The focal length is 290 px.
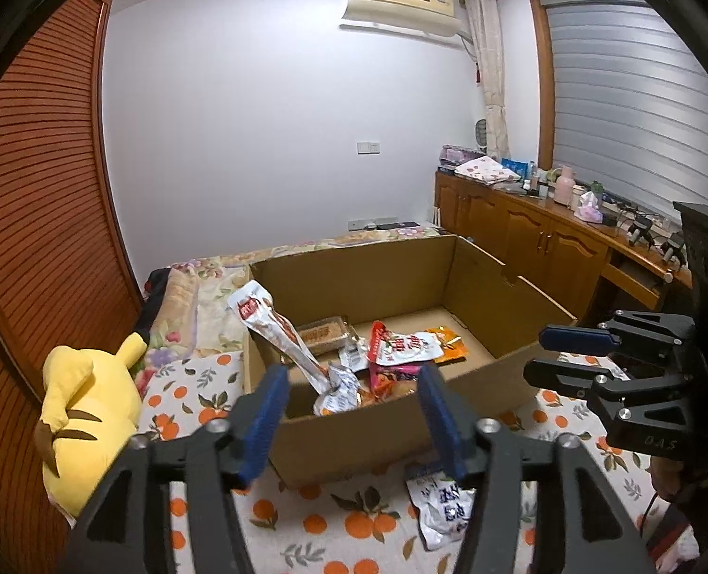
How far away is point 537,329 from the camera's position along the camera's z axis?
27.8 centimetres

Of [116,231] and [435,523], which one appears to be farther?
[116,231]

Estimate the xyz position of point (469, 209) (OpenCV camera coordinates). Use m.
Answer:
(0.825, -0.559, 1.897)

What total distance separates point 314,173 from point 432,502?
202.2 cm

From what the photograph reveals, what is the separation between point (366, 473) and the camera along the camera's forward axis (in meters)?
0.229

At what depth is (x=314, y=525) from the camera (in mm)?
182

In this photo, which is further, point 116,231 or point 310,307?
point 116,231

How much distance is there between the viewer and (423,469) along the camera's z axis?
21.7 cm

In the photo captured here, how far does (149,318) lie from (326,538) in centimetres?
83.8

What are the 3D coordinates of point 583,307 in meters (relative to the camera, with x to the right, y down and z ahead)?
(1.149, 0.092, 1.100)

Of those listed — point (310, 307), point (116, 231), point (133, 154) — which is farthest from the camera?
point (133, 154)

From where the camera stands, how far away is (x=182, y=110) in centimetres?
137.9

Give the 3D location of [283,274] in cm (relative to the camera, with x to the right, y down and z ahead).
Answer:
(-8.9, -1.6, 35.7)

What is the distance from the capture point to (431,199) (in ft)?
7.532

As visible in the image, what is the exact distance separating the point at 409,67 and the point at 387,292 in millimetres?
2123

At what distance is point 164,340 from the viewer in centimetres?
65.5

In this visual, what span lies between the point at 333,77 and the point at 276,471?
2129 mm

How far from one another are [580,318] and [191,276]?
1823mm

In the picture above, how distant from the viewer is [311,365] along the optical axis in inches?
11.03

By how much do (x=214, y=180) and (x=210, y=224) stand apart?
0.320 metres

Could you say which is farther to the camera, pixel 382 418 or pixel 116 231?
pixel 116 231

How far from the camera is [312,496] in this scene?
0.683 ft

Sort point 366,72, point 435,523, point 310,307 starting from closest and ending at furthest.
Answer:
point 435,523 < point 310,307 < point 366,72
